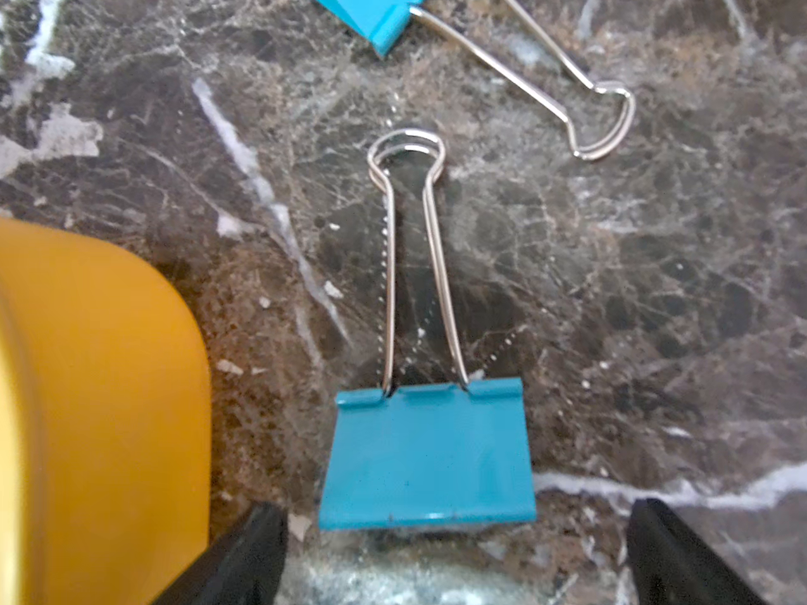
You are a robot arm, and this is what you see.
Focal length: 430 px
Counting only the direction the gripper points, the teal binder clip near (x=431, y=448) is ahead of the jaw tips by 0.6 in.
